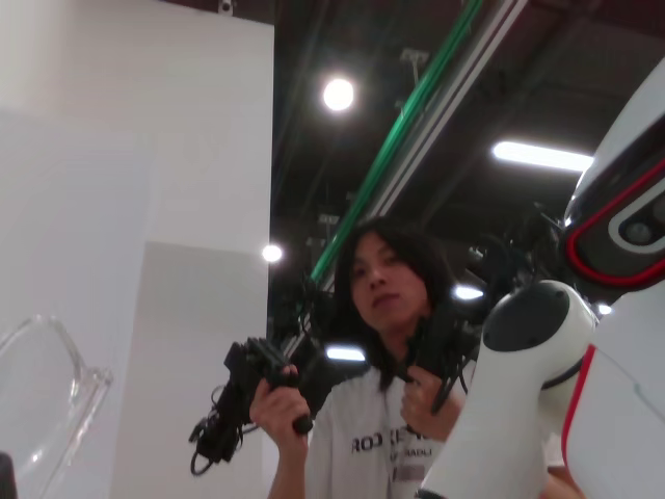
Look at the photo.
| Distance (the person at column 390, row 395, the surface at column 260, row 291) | 0.91 m |
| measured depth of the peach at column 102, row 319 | Peach not found |
